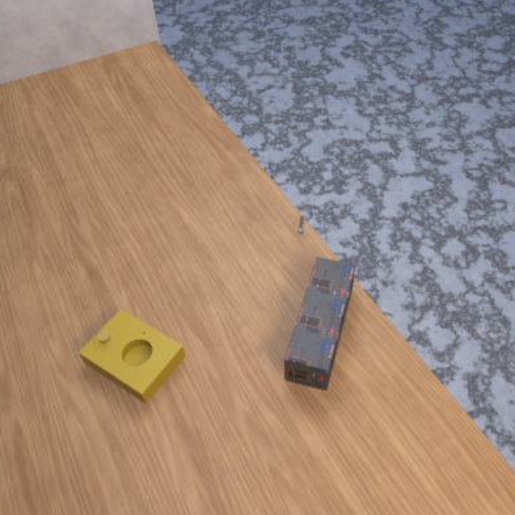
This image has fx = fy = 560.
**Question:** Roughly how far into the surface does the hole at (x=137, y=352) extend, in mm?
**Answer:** ~20 mm.

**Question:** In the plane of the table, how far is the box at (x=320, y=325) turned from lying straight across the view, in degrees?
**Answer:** ~72°.

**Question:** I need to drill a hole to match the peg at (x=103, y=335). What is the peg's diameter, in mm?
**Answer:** ~18 mm.

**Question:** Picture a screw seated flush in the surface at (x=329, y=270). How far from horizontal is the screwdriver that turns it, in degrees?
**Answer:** ~90°.

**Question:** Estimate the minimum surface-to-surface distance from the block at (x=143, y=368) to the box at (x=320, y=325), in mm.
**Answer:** ~171 mm.

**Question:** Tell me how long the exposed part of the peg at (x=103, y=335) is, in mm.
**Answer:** ~11 mm.

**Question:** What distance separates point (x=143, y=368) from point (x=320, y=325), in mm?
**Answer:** ~286 mm.

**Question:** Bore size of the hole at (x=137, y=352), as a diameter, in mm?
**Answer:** ~48 mm.

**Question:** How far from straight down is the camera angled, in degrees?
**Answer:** ~39°.

